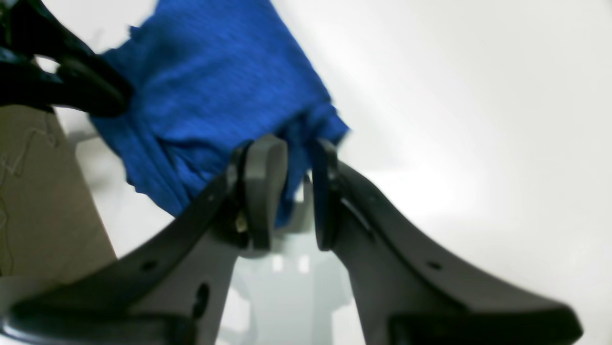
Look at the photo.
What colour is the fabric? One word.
Blue
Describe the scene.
A crumpled piece of blue fabric lies on a white surface, with black gripper fingers reaching in from the bottom. Another dark gripper-like object touches the fabric at the left. A brown surface shows in the lower left corner.
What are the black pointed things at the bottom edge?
Gripper fingers
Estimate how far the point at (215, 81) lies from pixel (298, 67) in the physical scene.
2.3 inches.
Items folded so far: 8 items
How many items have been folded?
8 items
